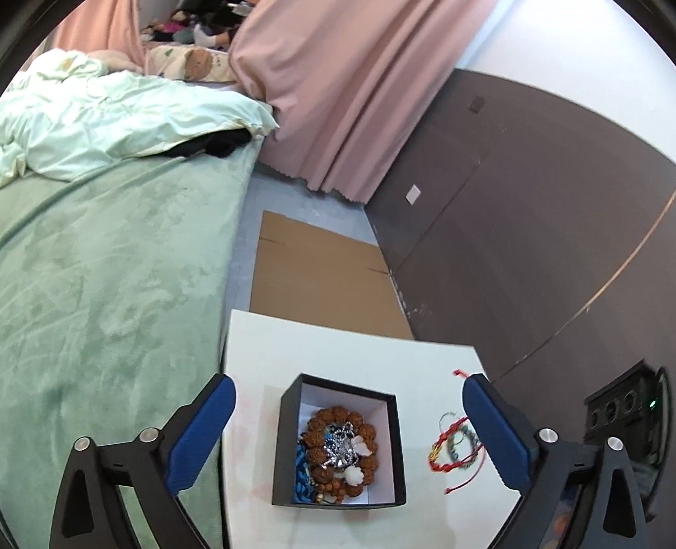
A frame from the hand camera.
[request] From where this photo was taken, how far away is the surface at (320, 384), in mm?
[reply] 242 millimetres
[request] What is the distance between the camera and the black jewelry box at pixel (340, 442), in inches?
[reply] 9.2 inches
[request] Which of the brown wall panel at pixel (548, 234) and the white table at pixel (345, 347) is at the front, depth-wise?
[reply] the white table
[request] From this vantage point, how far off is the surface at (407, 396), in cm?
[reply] 34.2 centimetres
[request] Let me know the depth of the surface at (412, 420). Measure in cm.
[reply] 31.5 centimetres
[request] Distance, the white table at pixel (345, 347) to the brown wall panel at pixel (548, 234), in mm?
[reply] 769 millimetres
